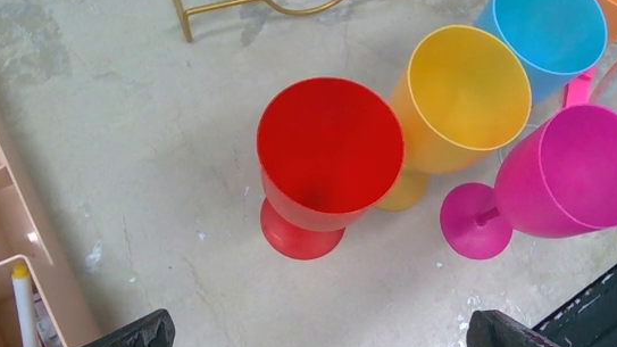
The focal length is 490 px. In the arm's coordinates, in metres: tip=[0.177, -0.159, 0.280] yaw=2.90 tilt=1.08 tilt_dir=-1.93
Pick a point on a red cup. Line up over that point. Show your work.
Red cup: at (330, 130)
Where the gripper would land: (277, 341)
Gap right in the picture ≈ 0.021 m
Gap up in the picture ≈ 0.131 m
Picture right, in the arm's axes = (cos(yaw), sin(yaw)) = (cos(2.90), sin(2.90)) = (-0.971, 0.239)
Picture up, in the arm's axes = (-sin(yaw), cos(yaw)) = (-0.239, -0.971)
Move = gap right × picture right + gap up × picture up = 0.021 × (-0.971, 0.239) + 0.131 × (-0.239, -0.971) = (-0.052, -0.122) m
Goal = tip + move = (0.177, -0.159) + (-0.052, -0.122) = (0.125, -0.281) m
Distance to move = √((-0.052)² + (-0.122)²) = 0.133 m
Already lined up (within 0.02 m)? 0.133 ≥ 0.02, so no
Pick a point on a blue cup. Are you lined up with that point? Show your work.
Blue cup: at (544, 16)
Where the gripper would land: (277, 341)
Gap right in the picture ≈ 0.179 m
Gap up in the picture ≈ 0.234 m
Picture right, in the arm's axes = (cos(yaw), sin(yaw)) = (cos(2.90), sin(2.90)) = (-0.971, 0.239)
Picture up, in the arm's axes = (-sin(yaw), cos(yaw)) = (-0.239, -0.971)
Move = gap right × picture right + gap up × picture up = 0.179 × (-0.971, 0.239) + 0.234 × (-0.239, -0.971) = (-0.230, -0.184) m
Goal = tip + move = (0.177, -0.159) + (-0.230, -0.184) = (-0.053, -0.343) m
Distance to move = √((-0.230)² + (-0.184)²) = 0.295 m
Lined up (within 0.02 m)? 0.295 ≥ 0.02, so no
